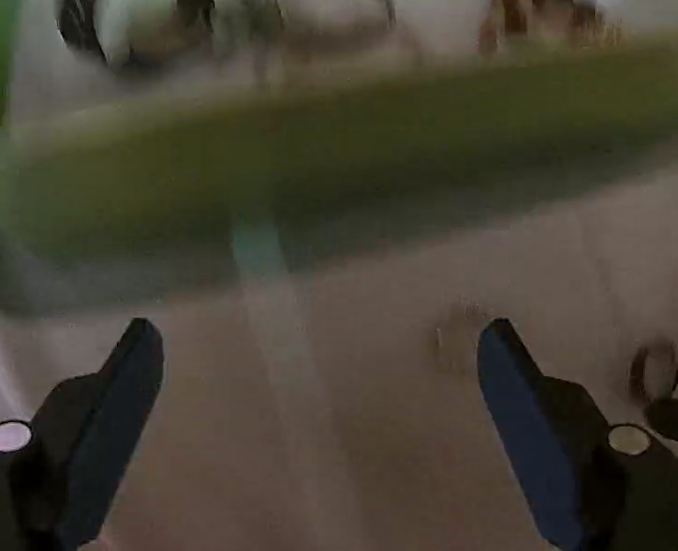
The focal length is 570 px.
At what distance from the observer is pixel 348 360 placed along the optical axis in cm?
16.6

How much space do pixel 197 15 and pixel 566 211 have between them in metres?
0.157

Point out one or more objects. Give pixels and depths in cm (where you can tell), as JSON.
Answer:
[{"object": "black bracelet", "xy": [134, 2]}, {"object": "thin wire bangle", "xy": [318, 11]}, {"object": "green box", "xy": [364, 158], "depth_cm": 15.0}, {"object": "bedspread", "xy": [364, 517], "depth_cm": 15.2}]

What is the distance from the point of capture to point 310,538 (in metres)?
0.149

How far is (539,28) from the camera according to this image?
208 mm

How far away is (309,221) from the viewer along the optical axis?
0.179 metres

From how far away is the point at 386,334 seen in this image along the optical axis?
170 mm

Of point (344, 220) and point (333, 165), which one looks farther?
point (344, 220)

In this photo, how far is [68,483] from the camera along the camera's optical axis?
0.071 meters

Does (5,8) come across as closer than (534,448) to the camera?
No

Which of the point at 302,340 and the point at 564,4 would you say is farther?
the point at 564,4

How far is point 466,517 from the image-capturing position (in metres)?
0.153

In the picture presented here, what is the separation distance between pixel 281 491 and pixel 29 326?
0.093 meters

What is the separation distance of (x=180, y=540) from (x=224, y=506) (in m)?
0.017

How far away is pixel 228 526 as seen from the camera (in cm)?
14.9

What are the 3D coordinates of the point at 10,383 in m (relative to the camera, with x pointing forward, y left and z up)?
(0.146, 0.096, -0.036)

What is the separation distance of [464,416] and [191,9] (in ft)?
0.583

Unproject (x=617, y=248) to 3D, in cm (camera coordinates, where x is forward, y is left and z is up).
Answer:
(18.2, -9.8, 0.6)
